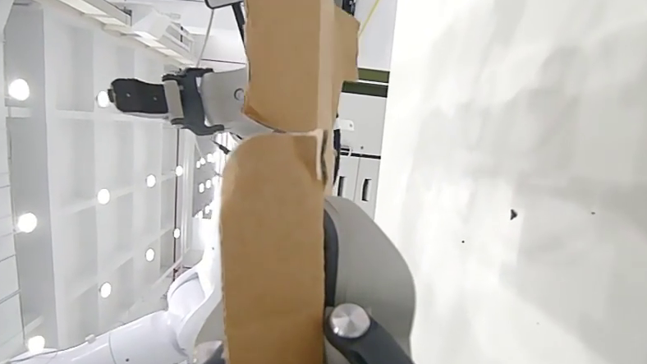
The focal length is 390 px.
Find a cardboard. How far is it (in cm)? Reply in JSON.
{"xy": [301, 43], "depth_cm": 9.1}
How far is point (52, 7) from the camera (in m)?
4.220
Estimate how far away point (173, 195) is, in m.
7.157
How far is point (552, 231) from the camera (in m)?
0.227
